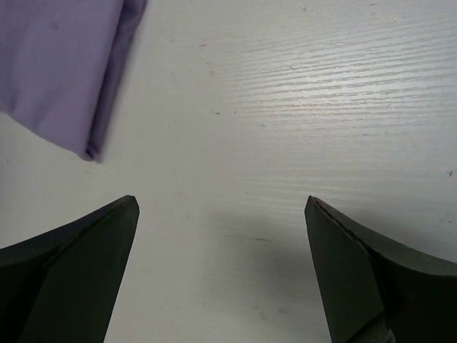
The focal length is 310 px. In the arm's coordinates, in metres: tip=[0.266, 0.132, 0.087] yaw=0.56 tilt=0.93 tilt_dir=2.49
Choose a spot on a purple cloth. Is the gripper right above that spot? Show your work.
Purple cloth: pixel (55, 31)
Spot straight below the gripper: (272, 190)
Gap right in the image ≈ -0.199 m
Gap up in the image ≈ 0.136 m
Image right, in the arm's axes = (cos(yaw), sin(yaw)) = (cos(0.56), sin(0.56)) = (0.847, 0.531)
Image up, in the arm's axes = (-sin(yaw), cos(yaw)) = (-0.531, 0.847)
Move = gap right × image right + gap up × image up = -0.199 × (0.847, 0.531) + 0.136 × (-0.531, 0.847) = (-0.241, 0.010) m
Goal = tip + move = (0.266, 0.132) + (-0.241, 0.010) = (0.025, 0.142) m
Distance to move = √((-0.241)² + 0.010²) = 0.241 m
Lined up (within 0.02 m)? 0.241 ≥ 0.02, so no
